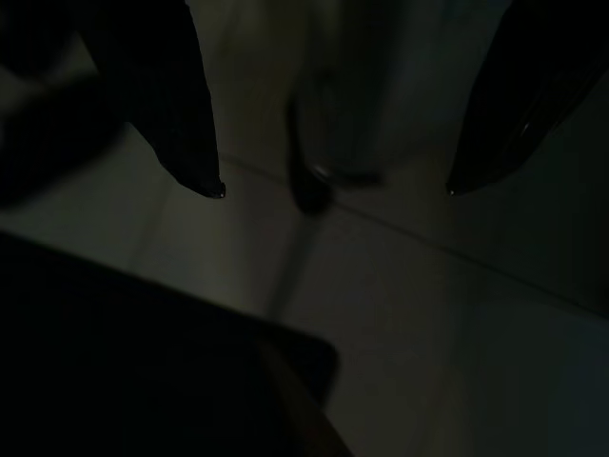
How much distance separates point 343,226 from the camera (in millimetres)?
651

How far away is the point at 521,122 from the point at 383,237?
0.589 metres

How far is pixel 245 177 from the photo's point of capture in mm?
636

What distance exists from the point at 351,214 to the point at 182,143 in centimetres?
57.5

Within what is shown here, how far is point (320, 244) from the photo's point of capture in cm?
65.3

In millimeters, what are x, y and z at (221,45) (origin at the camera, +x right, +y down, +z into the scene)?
(-138, -313, 621)

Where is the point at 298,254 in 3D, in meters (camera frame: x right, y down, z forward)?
(-0.011, 0.035, 0.653)

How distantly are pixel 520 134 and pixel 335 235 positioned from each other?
0.572 m

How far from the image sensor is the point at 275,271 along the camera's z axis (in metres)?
0.653

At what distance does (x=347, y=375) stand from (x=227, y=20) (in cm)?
64.6

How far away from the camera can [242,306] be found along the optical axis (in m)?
0.655

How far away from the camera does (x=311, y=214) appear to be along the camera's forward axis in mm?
646

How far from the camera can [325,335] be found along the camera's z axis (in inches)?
26.36

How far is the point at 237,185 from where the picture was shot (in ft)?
2.087

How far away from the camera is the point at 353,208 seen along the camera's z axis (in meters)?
0.648

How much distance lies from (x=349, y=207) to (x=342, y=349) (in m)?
0.255

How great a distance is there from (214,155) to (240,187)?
54.2 centimetres

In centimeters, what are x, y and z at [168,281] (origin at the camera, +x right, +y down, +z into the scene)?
(-23.2, 8.0, 64.3)
